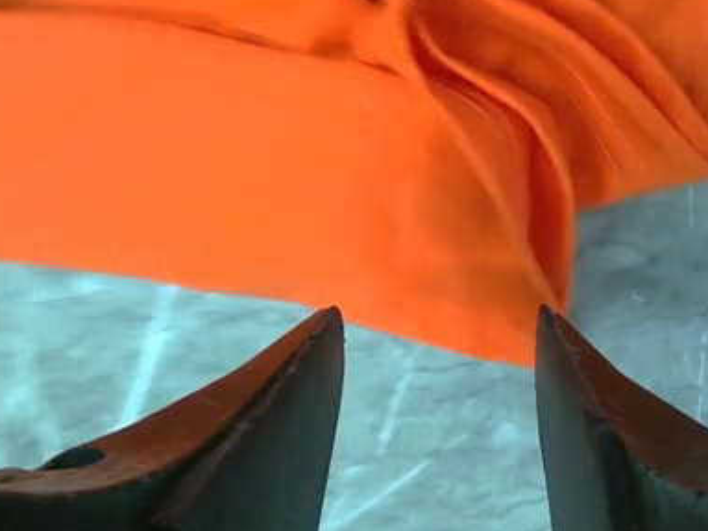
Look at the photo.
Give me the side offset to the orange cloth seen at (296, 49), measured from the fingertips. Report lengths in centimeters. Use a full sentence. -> The horizontal offset in the image from the tool tip to the orange cloth seen at (296, 49) is 3.6 centimeters left.
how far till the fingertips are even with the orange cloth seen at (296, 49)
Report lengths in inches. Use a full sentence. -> Along the tool axis, the orange cloth seen at (296, 49) sits beyond the tool tip by 2.6 inches.
